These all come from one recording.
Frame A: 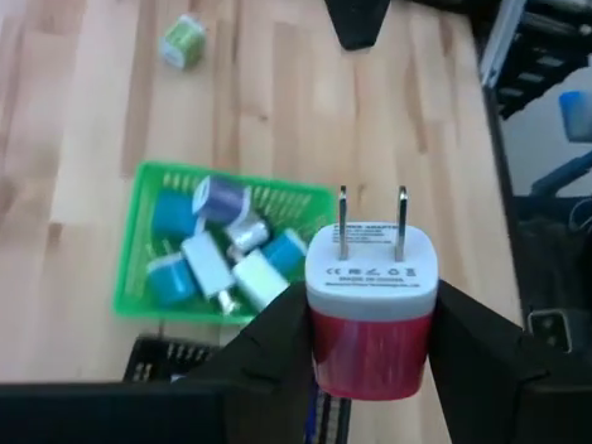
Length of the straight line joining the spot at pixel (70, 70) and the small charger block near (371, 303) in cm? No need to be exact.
39
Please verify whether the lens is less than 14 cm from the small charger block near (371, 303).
Yes
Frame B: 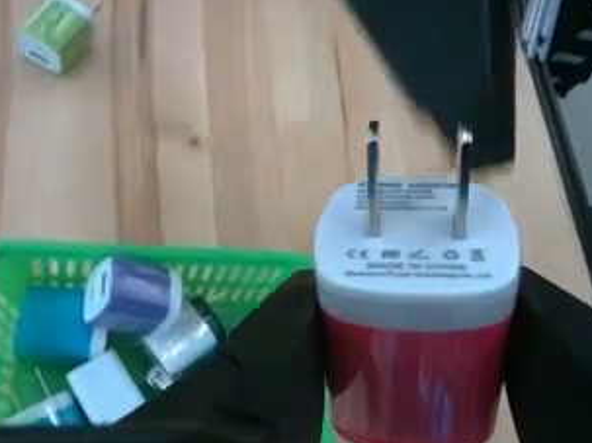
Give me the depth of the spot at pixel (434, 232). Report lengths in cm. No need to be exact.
9
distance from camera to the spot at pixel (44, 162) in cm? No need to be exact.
36
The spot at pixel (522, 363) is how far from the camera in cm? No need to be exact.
9
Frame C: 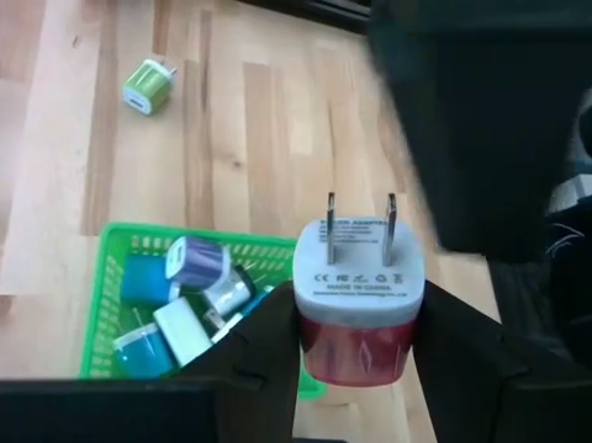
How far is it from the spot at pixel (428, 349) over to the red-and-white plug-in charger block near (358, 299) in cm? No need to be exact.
2
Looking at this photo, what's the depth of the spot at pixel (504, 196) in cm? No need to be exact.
6
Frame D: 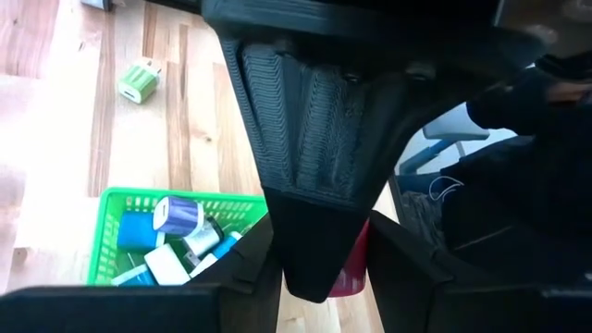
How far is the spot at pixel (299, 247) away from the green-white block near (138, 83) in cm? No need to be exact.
33
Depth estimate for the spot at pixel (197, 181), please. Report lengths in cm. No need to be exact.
34
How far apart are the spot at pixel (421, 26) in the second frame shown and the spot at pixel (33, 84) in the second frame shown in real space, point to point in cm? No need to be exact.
34
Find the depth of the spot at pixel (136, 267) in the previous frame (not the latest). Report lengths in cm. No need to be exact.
28
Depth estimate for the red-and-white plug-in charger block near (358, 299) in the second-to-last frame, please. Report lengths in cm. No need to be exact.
8
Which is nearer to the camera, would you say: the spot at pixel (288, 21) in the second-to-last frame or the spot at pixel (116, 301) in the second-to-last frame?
spot at pixel (116, 301) in the second-to-last frame
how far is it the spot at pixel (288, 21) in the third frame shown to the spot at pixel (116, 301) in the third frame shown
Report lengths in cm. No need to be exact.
36
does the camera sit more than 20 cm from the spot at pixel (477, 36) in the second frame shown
No
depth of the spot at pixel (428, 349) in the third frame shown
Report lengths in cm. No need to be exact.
9
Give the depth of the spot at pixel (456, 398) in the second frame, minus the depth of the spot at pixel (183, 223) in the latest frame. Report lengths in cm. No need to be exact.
-18
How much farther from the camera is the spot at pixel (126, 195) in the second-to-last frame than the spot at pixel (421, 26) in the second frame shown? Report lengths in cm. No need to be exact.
24
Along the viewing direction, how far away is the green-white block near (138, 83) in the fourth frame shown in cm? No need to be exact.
33
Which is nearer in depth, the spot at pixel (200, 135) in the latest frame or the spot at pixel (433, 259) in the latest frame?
spot at pixel (433, 259) in the latest frame
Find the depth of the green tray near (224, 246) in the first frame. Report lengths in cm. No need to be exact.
34
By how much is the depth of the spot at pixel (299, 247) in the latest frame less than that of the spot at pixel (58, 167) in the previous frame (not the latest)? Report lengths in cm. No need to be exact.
24
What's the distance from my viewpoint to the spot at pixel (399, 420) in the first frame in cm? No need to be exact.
35
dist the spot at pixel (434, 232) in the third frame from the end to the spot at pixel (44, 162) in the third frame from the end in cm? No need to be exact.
32
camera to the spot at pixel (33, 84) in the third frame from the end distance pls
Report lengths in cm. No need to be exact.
38
